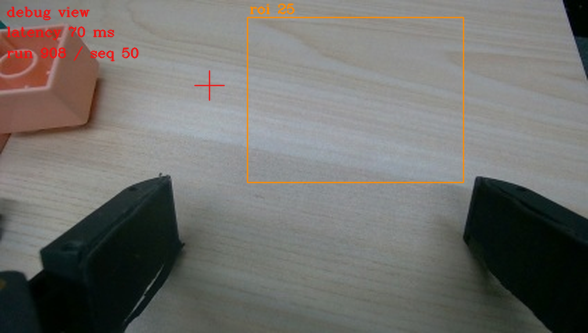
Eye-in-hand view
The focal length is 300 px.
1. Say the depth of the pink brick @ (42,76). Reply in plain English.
In this image, the depth of the pink brick @ (42,76) is roughly 4.1 in.
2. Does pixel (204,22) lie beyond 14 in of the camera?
no
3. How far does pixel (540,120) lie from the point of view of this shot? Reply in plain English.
The z-distance from the camera to pixel (540,120) is 4.7 in.
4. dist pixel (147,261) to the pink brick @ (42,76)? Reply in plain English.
A string stretched from pixel (147,261) to the pink brick @ (42,76) would measure 3.2 in.
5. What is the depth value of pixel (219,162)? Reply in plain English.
Along the camera's viewing axis, pixel (219,162) is 4.3 in out.
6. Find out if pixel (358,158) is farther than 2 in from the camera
yes
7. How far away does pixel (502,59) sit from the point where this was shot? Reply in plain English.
In this image, the depth of pixel (502,59) is roughly 5.2 in.
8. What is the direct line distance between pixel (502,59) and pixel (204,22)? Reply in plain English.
The distance separating pixel (502,59) and pixel (204,22) is roughly 5.5 in.
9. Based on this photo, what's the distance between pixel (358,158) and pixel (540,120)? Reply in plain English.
In the real scene, pixel (358,158) and pixel (540,120) are separated by 3.0 in, point to point.
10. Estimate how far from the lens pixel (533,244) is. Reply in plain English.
The range from the camera to pixel (533,244) is 2.5 in.
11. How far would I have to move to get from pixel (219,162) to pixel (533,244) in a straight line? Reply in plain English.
A straight line from pixel (219,162) to pixel (533,244) would be 3.6 in long.
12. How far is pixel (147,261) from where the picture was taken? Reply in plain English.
The distance from the camera to pixel (147,261) is 2.8 in.
